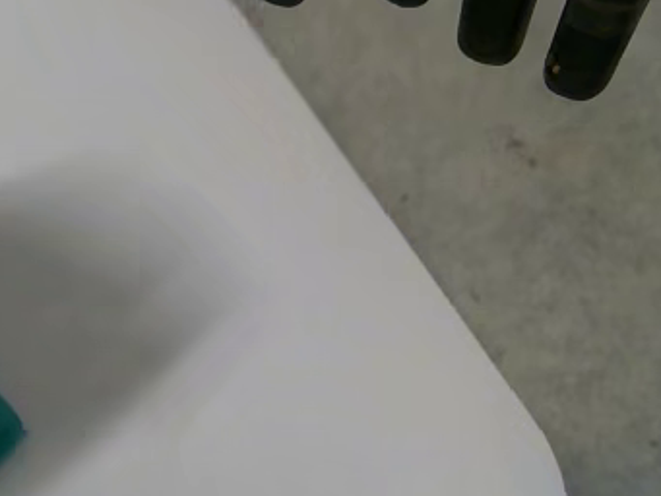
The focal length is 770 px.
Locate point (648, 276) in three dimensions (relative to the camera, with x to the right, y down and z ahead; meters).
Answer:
(0.228, 0.021, 0.573)

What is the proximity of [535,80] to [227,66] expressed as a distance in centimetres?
21.6

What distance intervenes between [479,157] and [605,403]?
8.53 inches

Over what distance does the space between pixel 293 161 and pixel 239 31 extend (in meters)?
0.114

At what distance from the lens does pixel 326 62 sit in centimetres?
58.3

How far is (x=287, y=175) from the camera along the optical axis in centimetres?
50.0

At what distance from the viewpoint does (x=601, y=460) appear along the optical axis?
0.625 metres

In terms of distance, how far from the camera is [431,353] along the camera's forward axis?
53.5 cm

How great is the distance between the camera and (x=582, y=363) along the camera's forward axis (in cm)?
60.6

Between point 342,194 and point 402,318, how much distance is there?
0.098m

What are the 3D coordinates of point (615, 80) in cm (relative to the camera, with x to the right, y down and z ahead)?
(19.2, -11.4, 54.1)

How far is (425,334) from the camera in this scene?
54.5cm

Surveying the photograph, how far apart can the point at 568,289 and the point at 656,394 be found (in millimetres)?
104

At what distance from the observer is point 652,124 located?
54.2cm

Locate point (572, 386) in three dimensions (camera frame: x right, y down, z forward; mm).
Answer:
(188, 109, 613)

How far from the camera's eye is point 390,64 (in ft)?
1.877

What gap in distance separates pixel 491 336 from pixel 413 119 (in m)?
0.182

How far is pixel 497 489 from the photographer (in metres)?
0.487
